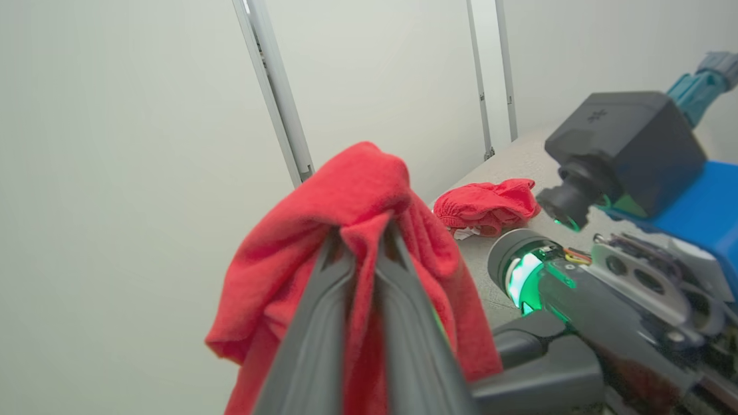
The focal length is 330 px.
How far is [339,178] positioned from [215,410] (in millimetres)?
838

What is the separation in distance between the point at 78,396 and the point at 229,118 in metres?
0.57

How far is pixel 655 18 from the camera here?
799 millimetres

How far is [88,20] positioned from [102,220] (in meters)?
0.33

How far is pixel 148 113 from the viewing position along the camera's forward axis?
1.897 ft

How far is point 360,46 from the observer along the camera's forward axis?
0.93m

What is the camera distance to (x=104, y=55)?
0.52m

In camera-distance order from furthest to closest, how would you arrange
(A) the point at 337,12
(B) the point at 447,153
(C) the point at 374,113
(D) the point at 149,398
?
(B) the point at 447,153, (C) the point at 374,113, (A) the point at 337,12, (D) the point at 149,398

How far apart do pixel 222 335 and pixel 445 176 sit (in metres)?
1.29

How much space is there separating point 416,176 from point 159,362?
90.0 centimetres

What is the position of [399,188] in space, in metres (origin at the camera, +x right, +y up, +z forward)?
(0.009, 0.006, 0.098)

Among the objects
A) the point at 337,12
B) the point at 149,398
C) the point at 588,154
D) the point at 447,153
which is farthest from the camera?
the point at 447,153

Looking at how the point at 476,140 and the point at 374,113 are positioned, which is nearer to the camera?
the point at 374,113

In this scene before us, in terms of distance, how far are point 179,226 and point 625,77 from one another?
1.24 meters

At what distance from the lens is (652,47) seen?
0.83 meters

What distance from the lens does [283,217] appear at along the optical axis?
101 mm

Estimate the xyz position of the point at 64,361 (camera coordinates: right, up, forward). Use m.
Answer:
(-0.503, -0.256, 0.520)

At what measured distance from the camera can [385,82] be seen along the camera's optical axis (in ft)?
3.35

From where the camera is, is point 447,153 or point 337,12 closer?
point 337,12

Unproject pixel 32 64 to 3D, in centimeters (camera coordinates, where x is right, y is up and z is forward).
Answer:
(-50.9, 21.7, 45.8)

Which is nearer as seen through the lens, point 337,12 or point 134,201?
point 134,201

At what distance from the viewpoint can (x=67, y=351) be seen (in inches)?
20.56

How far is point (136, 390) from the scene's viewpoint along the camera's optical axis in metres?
0.60
